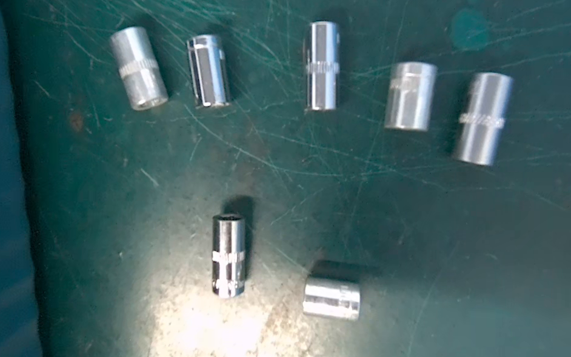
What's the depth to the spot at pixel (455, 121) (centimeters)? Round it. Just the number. 14
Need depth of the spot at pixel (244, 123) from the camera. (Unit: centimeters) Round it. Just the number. 15
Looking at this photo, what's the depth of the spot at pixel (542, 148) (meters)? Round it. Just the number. 0.14
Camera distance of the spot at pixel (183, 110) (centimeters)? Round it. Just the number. 15
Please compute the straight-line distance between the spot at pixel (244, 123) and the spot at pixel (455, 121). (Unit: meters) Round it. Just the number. 0.07
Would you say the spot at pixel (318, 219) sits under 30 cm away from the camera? Yes.
